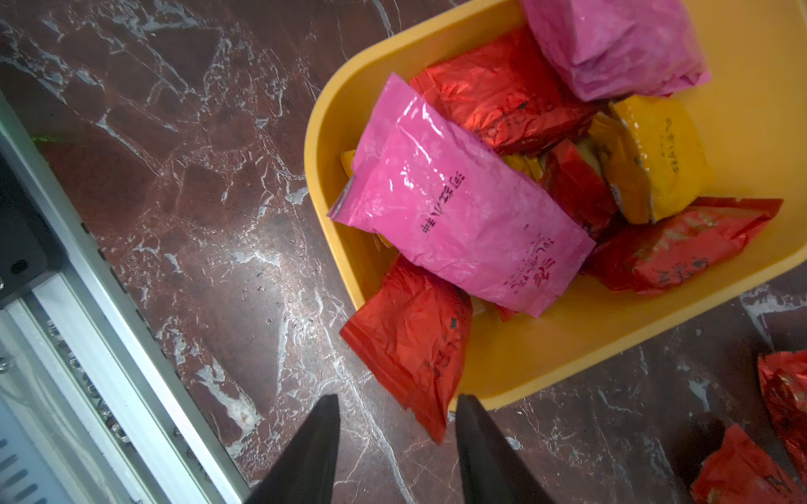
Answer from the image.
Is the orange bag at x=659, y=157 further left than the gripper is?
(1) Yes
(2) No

2

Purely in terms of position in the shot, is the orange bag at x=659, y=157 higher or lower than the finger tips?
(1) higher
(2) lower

1

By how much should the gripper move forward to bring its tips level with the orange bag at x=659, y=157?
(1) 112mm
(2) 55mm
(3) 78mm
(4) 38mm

3

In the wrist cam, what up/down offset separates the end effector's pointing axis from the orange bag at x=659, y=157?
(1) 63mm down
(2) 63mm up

2

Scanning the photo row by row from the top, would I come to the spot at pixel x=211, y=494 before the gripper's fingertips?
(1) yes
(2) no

2

